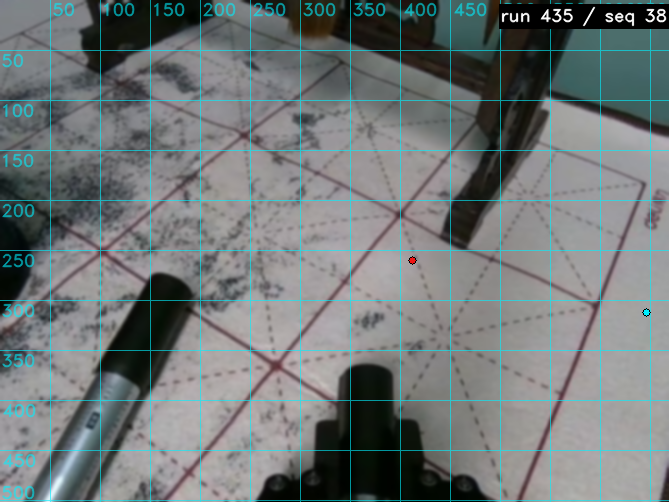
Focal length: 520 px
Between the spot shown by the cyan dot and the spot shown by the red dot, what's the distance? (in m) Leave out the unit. 0.104
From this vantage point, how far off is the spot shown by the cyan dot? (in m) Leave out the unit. 0.220
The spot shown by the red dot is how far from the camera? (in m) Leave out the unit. 0.236
